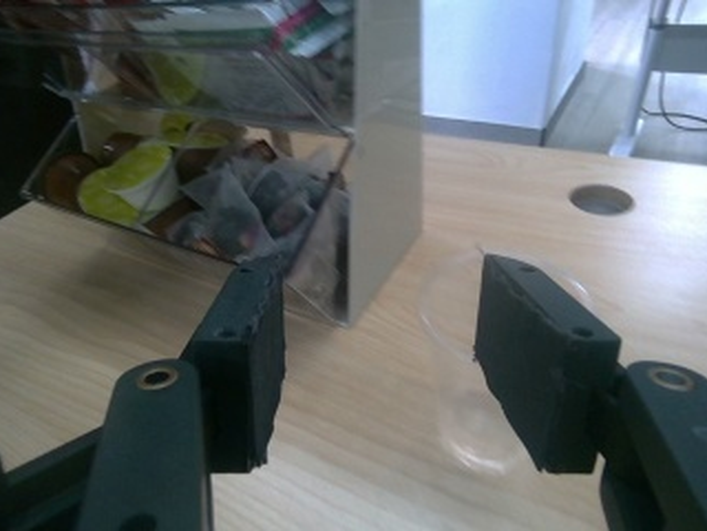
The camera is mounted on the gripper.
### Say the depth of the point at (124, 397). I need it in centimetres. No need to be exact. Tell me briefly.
The distance between the lens and the point at (124, 397) is 6 centimetres.

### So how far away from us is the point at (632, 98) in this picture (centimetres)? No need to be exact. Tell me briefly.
The point at (632, 98) appears at a camera distance of 165 centimetres.

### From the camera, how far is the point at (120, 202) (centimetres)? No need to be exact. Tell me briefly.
The distance between the lens and the point at (120, 202) is 33 centimetres.

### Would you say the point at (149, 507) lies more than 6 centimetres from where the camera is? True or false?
False.

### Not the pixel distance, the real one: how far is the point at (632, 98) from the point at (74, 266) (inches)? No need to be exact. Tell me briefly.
As the crow flies, the point at (632, 98) to the point at (74, 266) is 72 inches.

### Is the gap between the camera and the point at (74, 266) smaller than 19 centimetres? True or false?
False.

